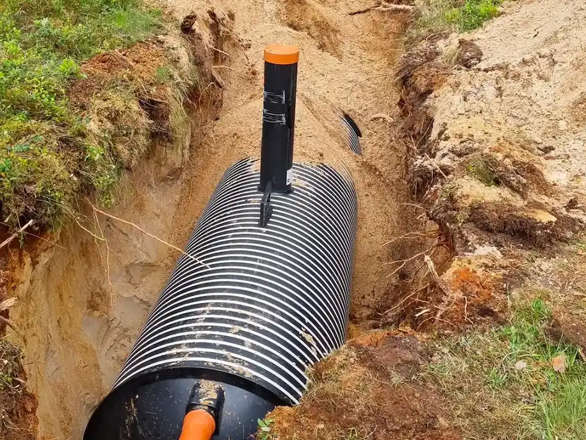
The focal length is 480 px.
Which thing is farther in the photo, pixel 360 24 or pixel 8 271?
pixel 360 24

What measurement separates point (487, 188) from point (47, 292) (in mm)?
3486

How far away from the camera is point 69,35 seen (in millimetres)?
4645

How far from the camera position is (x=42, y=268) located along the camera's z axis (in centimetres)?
336

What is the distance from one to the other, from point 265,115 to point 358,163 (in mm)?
2828

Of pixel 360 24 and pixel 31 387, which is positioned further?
pixel 360 24

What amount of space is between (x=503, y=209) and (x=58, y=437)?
11.8 feet

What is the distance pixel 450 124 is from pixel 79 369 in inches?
158

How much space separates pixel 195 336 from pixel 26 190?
152cm

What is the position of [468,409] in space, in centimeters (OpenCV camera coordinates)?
(82, 89, 233)

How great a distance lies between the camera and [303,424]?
2.28 meters

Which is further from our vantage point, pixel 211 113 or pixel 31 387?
pixel 211 113

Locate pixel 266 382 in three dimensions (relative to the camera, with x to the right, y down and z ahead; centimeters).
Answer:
(-15, 89, 265)

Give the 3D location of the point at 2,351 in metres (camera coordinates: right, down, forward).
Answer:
(-1.61, 0.73, 2.57)

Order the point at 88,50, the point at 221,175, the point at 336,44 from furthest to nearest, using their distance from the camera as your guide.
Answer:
the point at 336,44, the point at 221,175, the point at 88,50

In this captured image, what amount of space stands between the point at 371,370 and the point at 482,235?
157 centimetres

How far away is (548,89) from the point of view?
4.98 m

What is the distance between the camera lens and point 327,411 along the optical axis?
2345 millimetres

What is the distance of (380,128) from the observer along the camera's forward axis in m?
6.74

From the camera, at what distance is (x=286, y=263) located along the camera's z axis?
11.3 ft

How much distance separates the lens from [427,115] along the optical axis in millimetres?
5309

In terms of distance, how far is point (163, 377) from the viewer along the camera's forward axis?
2572 mm

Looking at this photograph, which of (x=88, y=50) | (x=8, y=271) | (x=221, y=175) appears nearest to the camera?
(x=8, y=271)
